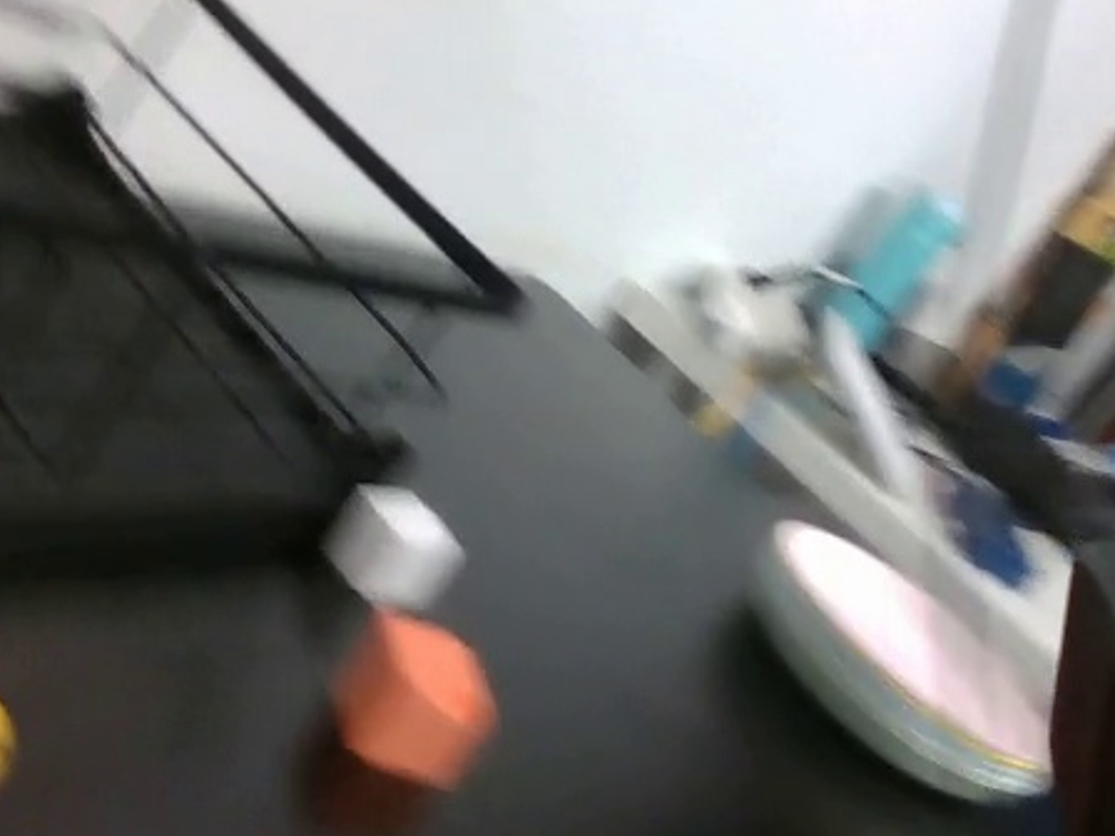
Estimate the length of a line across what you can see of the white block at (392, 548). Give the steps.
Physical size: about 4.7 cm
Opposite edges: (354, 587), (431, 510)
Size in the image = sqrt((431 - 354)^2 + (587 - 510)^2) = 109 px
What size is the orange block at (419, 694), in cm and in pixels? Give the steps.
Physical size: about 5.6 cm
Opposite edges: (373, 767), (456, 637)
Size in the image = sqrt((456 - 373)^2 + (767 - 637)^2) = 154 px
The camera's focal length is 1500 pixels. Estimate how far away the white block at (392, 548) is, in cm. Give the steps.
Depth = focal length * physical size / size in the image = 1500 * 4.7 / 109 = 64.7 cm
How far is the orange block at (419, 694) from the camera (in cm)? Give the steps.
Depth = focal length * physical size / size in the image = 1500 * 5.6 / 154 = 54.5 cm
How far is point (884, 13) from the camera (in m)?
1.51
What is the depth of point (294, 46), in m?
0.95
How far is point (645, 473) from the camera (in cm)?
99.2
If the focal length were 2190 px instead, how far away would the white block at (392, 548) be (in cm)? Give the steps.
Depth = focal length * physical size / size in the image = 2190 * 4.7 / 109 = 94.4 cm
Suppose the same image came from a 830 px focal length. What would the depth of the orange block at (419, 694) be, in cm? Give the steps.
Depth = focal length * physical size / size in the image = 830 * 5.6 / 154 = 30.2 cm
